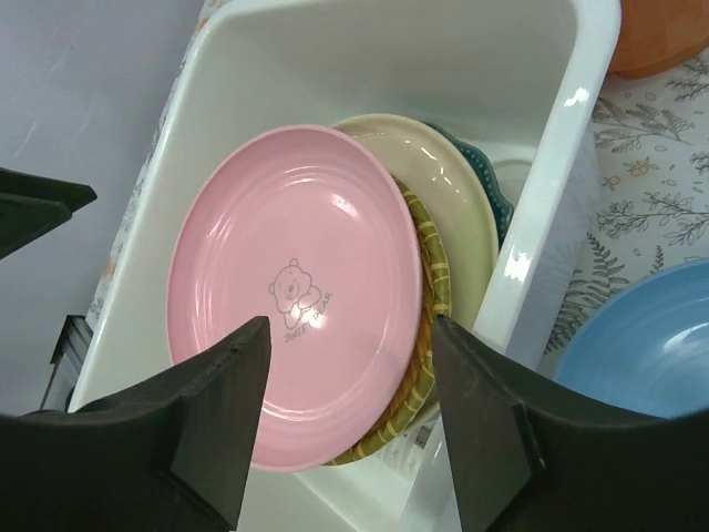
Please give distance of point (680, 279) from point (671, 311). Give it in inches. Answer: 0.7 in
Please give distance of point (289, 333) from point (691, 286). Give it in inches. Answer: 8.9 in
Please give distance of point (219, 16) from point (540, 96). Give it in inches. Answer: 8.4 in
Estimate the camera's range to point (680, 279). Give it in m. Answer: 0.232 m
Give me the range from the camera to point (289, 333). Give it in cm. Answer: 27.0 cm
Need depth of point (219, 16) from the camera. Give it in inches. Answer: 11.4 in
